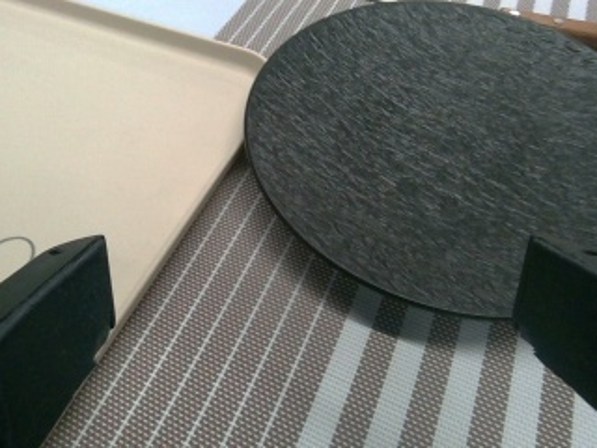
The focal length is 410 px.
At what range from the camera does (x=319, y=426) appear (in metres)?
0.154

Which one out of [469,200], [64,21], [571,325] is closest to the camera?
[571,325]

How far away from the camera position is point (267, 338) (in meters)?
0.171

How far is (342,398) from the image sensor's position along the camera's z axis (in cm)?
16.0

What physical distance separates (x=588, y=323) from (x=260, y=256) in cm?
13.6

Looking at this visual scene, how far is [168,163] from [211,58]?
8.5 cm

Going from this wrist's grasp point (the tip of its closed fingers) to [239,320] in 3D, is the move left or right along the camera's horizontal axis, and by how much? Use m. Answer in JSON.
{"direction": "left", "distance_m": 0.028}

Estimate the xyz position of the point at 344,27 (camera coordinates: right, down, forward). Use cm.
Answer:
(2.8, -12.2, 25.1)

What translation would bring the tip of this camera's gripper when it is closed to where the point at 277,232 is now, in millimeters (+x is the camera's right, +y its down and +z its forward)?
(-13, -2, 86)

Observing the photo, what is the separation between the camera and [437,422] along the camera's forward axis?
0.156 metres

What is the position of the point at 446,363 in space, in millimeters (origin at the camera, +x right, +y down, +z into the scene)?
(60, 56, 168)

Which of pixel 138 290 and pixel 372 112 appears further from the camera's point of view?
pixel 372 112

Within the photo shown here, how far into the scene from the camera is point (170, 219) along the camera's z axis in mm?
200

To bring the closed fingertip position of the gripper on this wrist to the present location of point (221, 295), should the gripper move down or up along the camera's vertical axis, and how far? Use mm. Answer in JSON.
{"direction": "down", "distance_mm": 26}

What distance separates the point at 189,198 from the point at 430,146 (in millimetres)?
128

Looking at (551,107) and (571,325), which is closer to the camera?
(571,325)

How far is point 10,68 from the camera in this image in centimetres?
25.7

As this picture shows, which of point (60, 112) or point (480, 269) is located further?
point (60, 112)

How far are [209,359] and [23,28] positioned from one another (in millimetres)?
279

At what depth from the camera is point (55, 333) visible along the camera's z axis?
6.5 cm

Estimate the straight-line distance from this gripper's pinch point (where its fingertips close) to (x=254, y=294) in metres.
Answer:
0.077

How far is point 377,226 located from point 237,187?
0.076m

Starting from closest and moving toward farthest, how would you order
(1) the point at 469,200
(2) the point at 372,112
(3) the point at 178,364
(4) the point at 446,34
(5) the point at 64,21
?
1. (3) the point at 178,364
2. (1) the point at 469,200
3. (2) the point at 372,112
4. (4) the point at 446,34
5. (5) the point at 64,21

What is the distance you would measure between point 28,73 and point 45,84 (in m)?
0.019

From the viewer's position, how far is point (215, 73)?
256 millimetres

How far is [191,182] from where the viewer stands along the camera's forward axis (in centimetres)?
21.3

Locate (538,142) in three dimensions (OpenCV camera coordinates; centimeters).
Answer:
(12.3, -4.2, 21.7)
